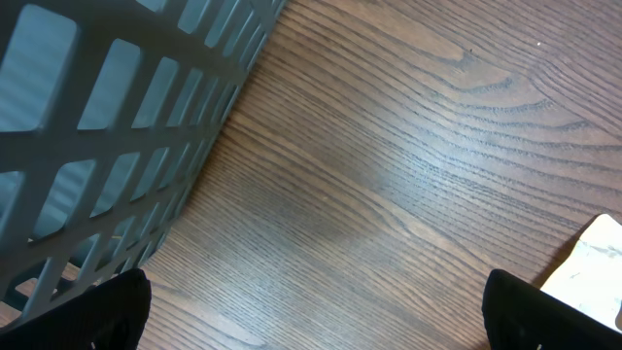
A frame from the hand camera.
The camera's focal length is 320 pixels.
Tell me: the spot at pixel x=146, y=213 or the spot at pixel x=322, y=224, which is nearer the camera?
The spot at pixel x=146, y=213.
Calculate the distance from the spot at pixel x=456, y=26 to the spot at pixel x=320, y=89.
107 millimeters.
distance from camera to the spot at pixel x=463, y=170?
239 millimeters.
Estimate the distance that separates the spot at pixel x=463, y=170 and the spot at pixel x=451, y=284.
92 millimeters.
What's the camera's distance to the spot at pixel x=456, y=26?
226 millimeters.
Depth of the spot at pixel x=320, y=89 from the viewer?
242 millimeters.
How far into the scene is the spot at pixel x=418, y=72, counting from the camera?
232 millimeters.
